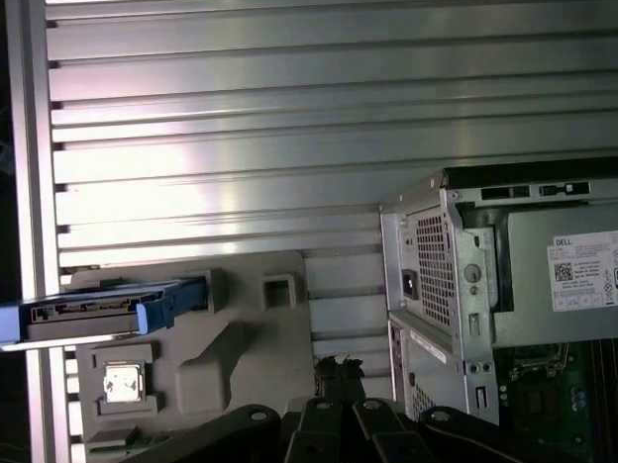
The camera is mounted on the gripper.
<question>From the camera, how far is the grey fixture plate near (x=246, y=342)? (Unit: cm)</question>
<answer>36.4 cm.</answer>
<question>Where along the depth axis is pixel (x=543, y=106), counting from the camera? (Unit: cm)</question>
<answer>38.7 cm.</answer>
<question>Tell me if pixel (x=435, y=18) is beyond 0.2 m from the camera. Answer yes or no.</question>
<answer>Yes.</answer>
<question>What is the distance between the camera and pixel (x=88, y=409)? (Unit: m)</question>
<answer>0.354 m.</answer>
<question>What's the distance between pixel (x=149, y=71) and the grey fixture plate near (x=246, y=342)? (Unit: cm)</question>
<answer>27.6 cm.</answer>
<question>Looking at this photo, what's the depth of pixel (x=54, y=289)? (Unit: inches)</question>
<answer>14.4 in.</answer>
